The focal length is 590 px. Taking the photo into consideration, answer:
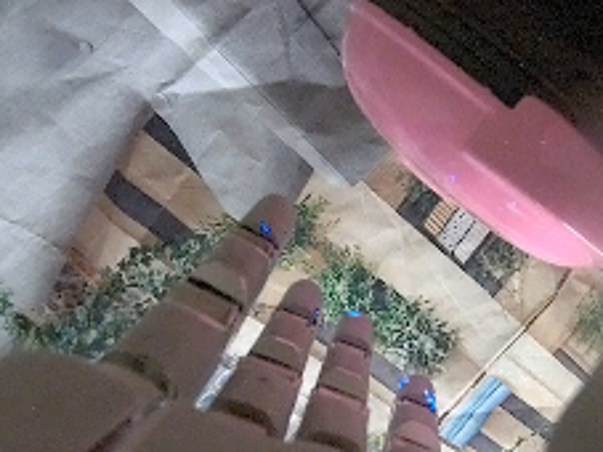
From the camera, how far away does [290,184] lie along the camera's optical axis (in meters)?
0.68

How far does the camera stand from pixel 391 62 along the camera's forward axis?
0.540ft

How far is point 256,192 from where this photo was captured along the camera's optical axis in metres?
0.68

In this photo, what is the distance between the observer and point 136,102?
25.94 inches

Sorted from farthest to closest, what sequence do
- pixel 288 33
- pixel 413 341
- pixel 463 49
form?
pixel 413 341 → pixel 288 33 → pixel 463 49

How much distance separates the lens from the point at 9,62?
2.010 ft

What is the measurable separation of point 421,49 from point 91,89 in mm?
546

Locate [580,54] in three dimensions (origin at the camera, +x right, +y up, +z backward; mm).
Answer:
(71, 40, -146)

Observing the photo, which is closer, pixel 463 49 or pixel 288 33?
pixel 463 49

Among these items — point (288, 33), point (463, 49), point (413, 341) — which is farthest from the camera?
point (413, 341)

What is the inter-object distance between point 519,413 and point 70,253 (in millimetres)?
678

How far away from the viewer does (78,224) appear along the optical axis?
0.70 meters

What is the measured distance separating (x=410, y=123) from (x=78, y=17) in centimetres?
51.4

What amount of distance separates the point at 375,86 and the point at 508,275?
0.67 meters

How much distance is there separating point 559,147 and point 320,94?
0.56 m

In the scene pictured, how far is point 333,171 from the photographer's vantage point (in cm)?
68.0

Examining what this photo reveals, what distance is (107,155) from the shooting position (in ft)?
2.22

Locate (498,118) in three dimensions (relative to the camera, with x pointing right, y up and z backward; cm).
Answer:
(4.9, 2.4, -14.2)

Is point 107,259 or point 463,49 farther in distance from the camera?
point 107,259

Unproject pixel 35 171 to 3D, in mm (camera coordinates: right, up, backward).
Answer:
(-267, 47, -665)

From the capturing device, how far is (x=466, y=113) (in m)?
0.15

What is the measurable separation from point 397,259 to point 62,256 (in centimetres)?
38.8
